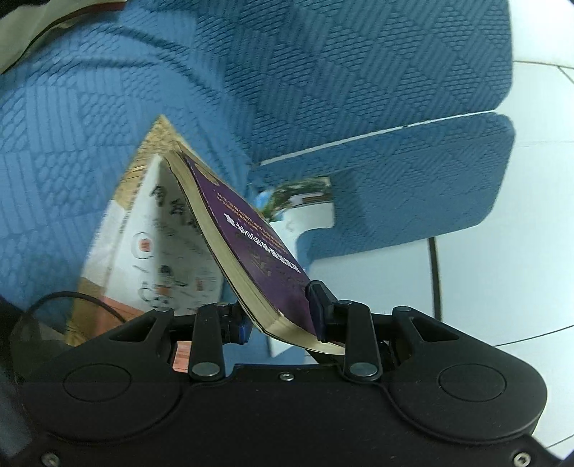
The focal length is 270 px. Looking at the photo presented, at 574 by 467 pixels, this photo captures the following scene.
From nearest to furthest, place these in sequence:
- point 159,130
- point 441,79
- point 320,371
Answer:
1. point 320,371
2. point 159,130
3. point 441,79

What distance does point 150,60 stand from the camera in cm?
25.9

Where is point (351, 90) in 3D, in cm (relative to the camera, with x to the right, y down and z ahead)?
(10.3, -22.5, 37.5)

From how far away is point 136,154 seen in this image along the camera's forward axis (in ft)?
0.820

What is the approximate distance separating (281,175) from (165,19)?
33.6 cm

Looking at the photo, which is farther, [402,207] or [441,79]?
[402,207]

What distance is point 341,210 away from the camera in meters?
0.603

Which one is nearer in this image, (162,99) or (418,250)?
(162,99)

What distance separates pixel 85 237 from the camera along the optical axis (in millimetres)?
190

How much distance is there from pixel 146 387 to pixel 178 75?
395mm

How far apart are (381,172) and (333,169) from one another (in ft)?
0.315

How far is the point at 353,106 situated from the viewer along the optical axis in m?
0.396

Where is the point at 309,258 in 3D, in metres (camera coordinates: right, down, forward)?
(0.063, 0.070, 0.759)

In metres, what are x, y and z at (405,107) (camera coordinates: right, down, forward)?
(0.200, -0.209, 0.383)

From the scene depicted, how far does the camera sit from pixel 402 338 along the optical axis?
0.079 metres

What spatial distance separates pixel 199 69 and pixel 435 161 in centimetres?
44.1

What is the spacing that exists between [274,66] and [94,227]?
0.334m

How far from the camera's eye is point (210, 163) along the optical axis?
383mm

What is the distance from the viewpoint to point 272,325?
0.112 meters

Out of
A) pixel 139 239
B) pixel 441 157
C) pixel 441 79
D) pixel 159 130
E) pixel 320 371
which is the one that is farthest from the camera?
pixel 441 157

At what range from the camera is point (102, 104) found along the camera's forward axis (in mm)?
204

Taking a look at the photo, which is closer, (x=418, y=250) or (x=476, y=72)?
(x=476, y=72)

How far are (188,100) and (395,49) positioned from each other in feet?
1.043
